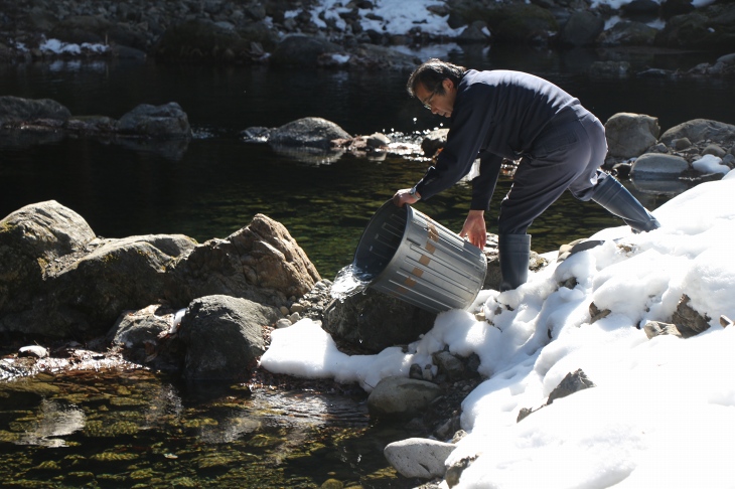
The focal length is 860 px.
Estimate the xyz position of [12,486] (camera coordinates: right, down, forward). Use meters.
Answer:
(-2.06, 1.41, 4.99)

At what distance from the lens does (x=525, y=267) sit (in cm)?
627

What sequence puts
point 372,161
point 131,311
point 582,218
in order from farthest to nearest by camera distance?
point 372,161, point 582,218, point 131,311

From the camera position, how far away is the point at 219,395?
642 centimetres

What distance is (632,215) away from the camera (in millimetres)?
6242

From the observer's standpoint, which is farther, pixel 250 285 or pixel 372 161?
pixel 372 161

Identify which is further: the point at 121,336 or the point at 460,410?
the point at 121,336

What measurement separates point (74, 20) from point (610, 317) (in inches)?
1545

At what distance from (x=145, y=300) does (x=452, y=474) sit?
14.7ft

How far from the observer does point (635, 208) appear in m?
6.23

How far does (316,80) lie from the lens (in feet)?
100

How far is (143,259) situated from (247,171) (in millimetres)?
8190

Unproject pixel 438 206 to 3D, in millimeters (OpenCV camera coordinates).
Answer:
(1083, -576, 13094)

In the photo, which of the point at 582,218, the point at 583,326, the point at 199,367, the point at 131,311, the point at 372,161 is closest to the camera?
the point at 583,326

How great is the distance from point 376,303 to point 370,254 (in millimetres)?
573

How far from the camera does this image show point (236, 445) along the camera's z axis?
217 inches

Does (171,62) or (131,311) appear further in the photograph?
(171,62)

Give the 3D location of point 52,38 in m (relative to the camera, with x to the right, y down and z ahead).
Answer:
(-14.27, -9.34, 38.91)

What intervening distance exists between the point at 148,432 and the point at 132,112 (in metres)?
16.8

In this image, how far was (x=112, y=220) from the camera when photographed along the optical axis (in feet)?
41.4

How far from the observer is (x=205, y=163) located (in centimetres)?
1708

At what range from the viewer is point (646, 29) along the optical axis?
1547 inches

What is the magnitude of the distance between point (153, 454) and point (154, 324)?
227 centimetres
